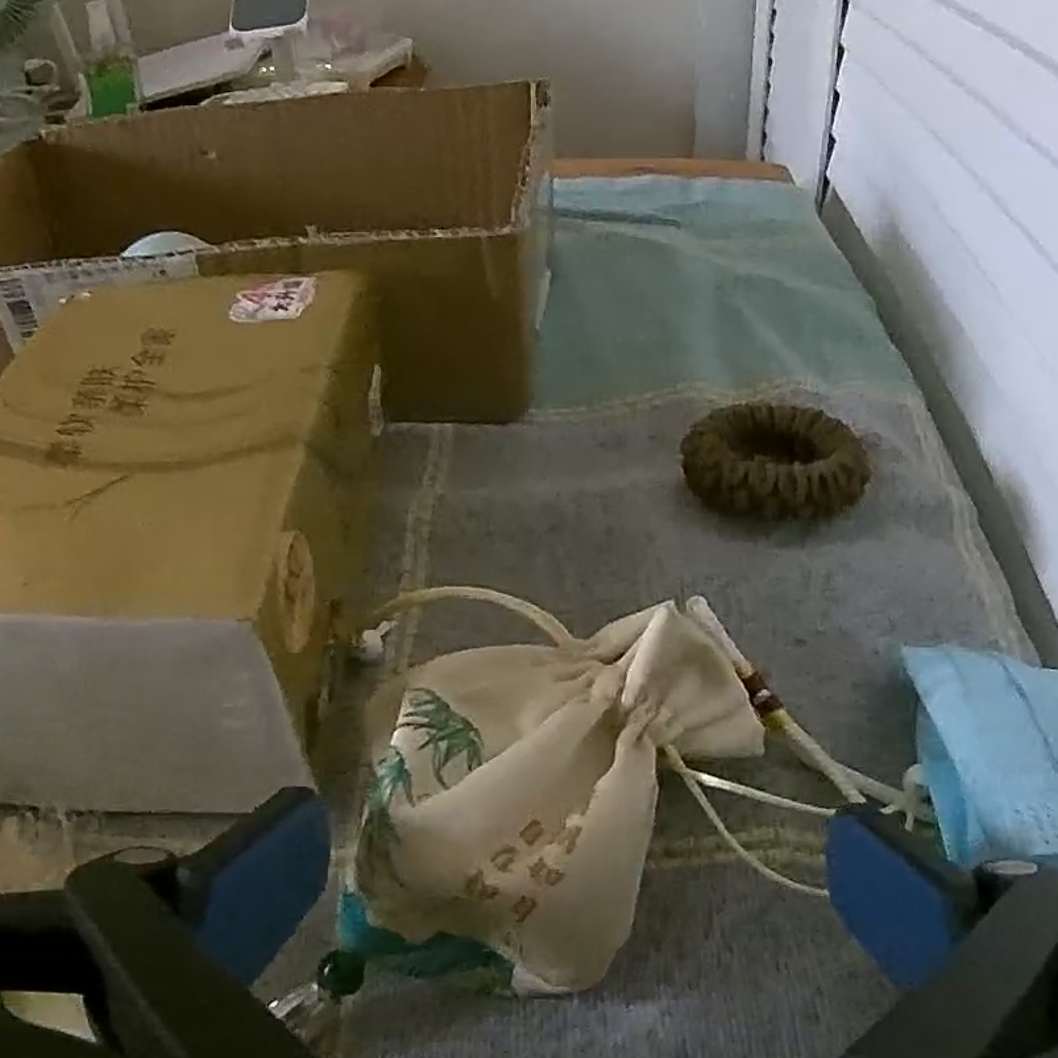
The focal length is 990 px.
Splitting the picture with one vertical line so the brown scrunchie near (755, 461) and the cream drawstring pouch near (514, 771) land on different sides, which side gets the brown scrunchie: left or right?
right
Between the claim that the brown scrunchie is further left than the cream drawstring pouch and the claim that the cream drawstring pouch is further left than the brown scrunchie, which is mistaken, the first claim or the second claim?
the first claim
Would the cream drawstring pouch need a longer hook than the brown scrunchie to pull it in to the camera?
no
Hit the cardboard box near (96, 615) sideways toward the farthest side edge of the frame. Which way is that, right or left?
right
